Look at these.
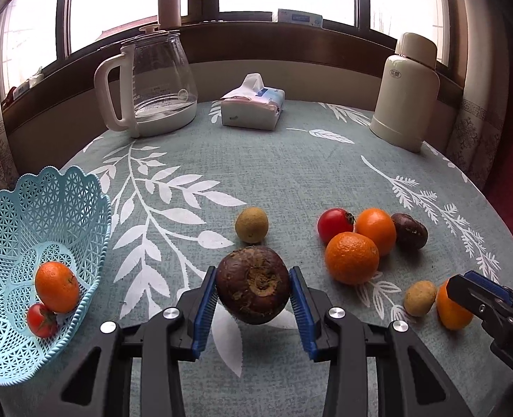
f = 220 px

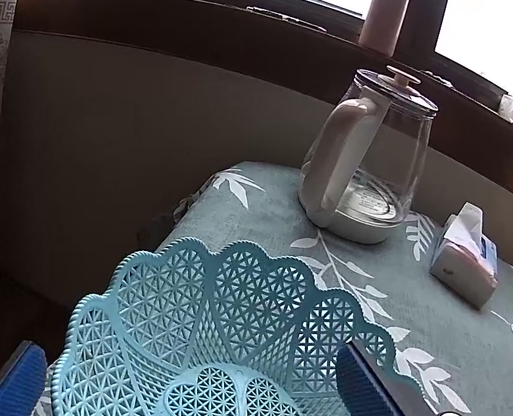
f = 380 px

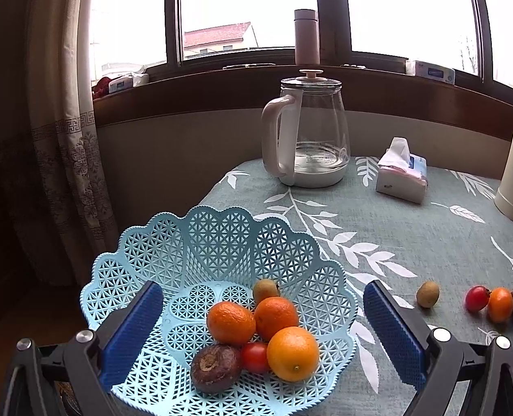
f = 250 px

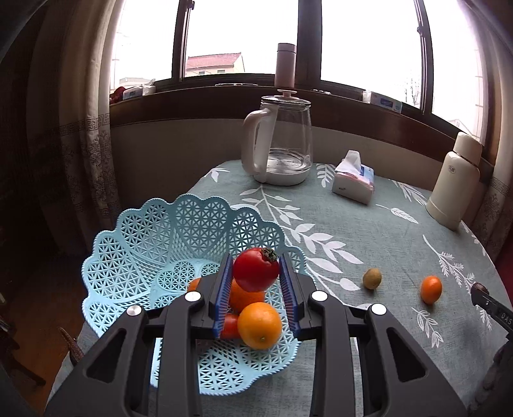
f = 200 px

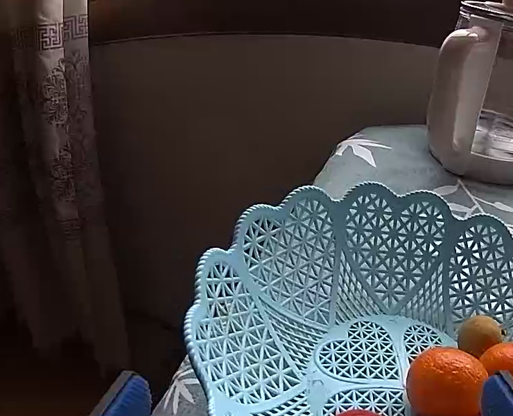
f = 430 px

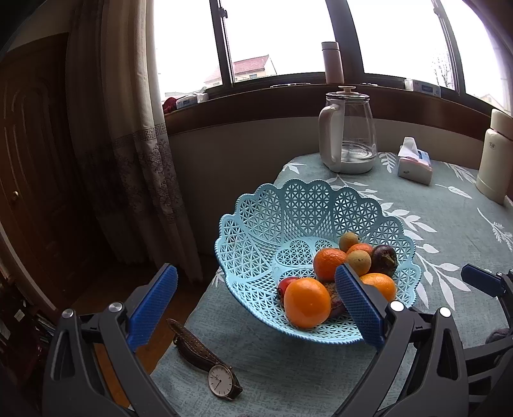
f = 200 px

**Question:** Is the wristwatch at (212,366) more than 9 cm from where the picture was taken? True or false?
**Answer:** True.

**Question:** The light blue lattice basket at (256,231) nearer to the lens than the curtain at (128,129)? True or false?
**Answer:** True.

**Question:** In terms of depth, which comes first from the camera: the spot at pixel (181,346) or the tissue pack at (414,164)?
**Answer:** The spot at pixel (181,346).

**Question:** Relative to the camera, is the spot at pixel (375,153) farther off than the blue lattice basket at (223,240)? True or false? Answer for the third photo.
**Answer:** True.

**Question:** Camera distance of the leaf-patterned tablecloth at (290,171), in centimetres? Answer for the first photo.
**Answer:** 24.5 cm.

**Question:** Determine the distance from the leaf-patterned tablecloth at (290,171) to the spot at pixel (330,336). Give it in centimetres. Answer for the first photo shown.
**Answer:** 20.0 cm.

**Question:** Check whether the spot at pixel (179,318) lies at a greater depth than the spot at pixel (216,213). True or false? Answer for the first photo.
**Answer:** False.

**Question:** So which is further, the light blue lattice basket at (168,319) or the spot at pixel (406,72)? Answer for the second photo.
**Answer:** The spot at pixel (406,72).

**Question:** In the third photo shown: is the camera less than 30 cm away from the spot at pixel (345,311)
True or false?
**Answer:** True.

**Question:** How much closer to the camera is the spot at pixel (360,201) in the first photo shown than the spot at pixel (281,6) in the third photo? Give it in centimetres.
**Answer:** 39.5 cm.

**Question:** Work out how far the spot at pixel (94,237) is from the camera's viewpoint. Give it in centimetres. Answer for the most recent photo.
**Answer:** 114.1 cm.

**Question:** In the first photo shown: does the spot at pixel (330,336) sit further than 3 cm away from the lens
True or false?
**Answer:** True.

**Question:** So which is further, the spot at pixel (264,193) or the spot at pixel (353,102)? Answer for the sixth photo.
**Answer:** The spot at pixel (353,102).

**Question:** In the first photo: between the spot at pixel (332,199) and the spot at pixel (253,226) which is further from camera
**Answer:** The spot at pixel (332,199).

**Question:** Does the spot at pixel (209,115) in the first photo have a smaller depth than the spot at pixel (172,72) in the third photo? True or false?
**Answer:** True.

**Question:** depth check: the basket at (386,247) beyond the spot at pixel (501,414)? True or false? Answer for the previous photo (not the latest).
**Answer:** True.

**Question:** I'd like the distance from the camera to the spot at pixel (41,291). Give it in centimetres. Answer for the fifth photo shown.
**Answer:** 102.1 cm.

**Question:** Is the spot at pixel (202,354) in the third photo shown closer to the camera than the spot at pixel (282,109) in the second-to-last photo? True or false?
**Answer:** True.

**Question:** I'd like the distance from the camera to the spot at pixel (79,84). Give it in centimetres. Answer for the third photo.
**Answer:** 60.7 cm.

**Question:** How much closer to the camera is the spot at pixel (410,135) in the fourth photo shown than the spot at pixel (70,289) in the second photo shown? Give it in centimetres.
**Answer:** 42.1 cm.

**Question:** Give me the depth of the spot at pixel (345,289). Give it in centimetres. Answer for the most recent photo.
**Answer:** 9.5 cm.

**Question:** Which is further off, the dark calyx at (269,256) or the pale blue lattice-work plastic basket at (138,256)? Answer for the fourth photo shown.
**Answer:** The pale blue lattice-work plastic basket.

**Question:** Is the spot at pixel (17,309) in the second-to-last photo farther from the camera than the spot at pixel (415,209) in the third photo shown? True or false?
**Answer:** True.

